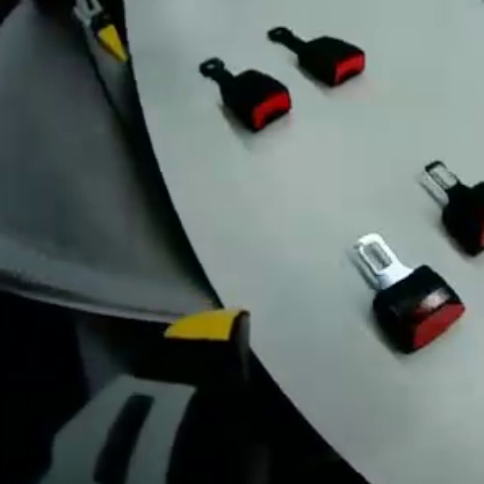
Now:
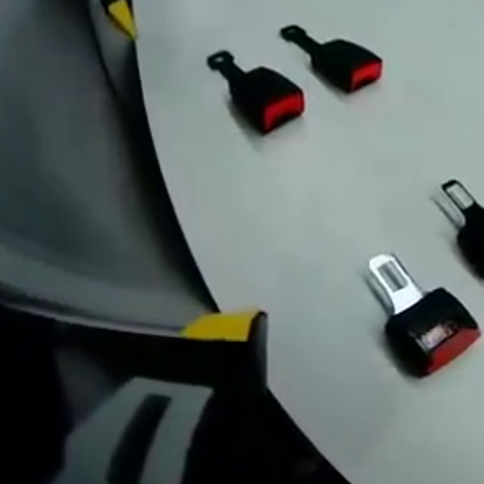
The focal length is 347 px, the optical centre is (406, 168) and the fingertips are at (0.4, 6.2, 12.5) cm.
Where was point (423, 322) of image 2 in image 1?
[408, 299]
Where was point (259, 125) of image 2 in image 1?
[249, 124]
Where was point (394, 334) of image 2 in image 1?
[382, 311]
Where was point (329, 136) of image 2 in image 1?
[317, 130]
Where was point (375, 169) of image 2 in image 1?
[360, 156]
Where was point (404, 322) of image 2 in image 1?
[391, 300]
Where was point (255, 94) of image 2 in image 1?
[245, 95]
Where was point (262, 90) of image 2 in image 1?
[251, 92]
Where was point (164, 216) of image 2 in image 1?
[166, 214]
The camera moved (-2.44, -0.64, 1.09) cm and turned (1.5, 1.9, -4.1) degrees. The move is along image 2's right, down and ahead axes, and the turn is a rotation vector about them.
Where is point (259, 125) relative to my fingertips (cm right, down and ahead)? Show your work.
In image 1: (249, 124)
Lens distortion: too large to triangulate
Depth ≈ 29.2 cm
Right of the camera ≈ -13.3 cm
Down from the camera ≈ -3.9 cm
From the fingertips = (right, down, depth) - fingertips = (-13.3, -3.9, 29.2) - (0.4, 6.2, 12.5) = (-13.7, -10.1, 16.7) cm
Between the fingers? no
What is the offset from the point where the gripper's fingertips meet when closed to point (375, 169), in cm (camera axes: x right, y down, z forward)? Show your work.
In image 1: (360, 156)
Lens distortion: small
Without the rotation = (360, 156) rotated by (-1.5, -1.9, 4.1) degrees = (349, 161)
Disparity in x = 349 - 375 = -26 px
Pixels from centre = 349 - 406 = -57 px
Depth = (focal length × move right - pixels from centre × move ahead) / disparity = (347 × (-2.44) - (-57) × 1.09) / (-26) = (-846.68 - (-62.13)) / (-26) = -784.55 / (-26) = 30.2 cm
Right of the camera = (x - centre x) × depth / focal length = (375 - 406) × 30.2 / 347 = -2.7 cm
Down from the camera = (y - centre y) × depth / focal length = (169 - 168) × 30.2 / 347 = 0.1 cm
From the fingertips = (right, down, depth) - fingertips = (-2.7, 0.1, 30.2) - (0.4, 6.2, 12.5) = (-3.1, -6.1, 17.7) cm
Between the fingers? no
